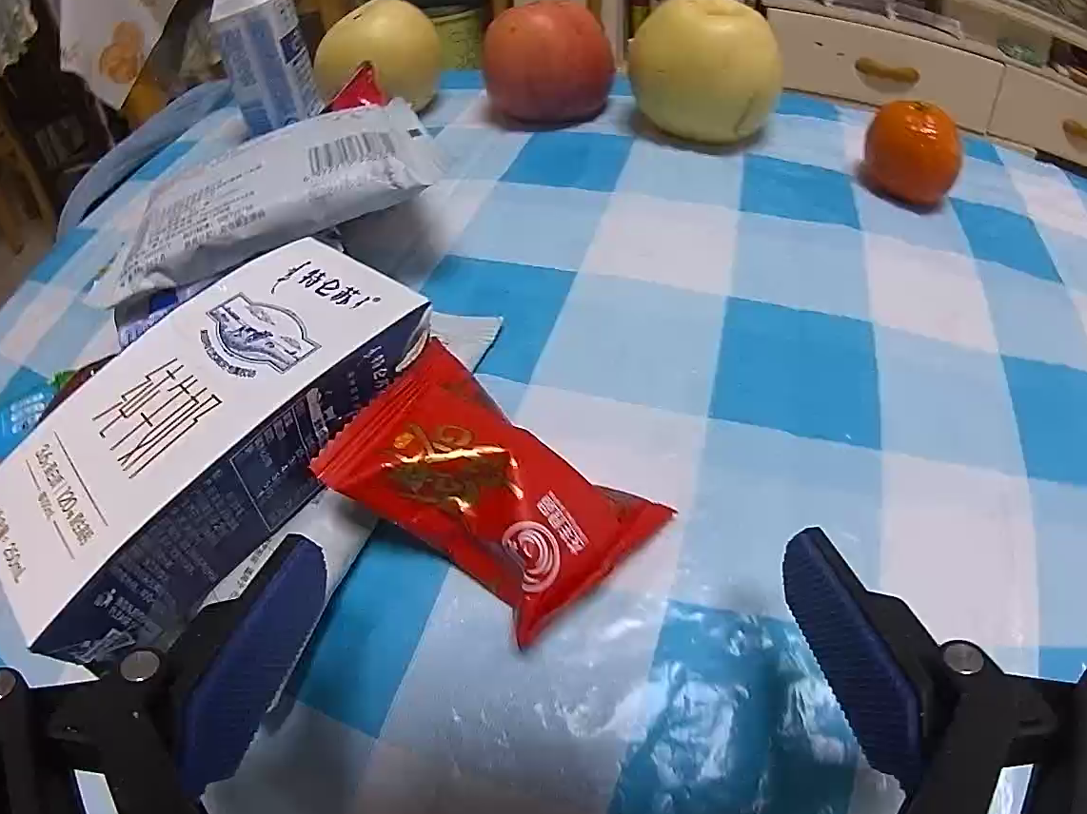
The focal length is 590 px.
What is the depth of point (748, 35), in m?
0.232
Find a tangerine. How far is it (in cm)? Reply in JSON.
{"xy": [913, 147], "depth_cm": 21.8}
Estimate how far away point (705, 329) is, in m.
0.195
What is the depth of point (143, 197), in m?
0.319
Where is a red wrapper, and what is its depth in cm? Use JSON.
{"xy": [489, 491], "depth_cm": 13.1}
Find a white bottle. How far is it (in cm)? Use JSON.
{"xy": [261, 43], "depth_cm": 28.7}
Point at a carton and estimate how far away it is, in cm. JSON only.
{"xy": [175, 443], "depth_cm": 10.7}
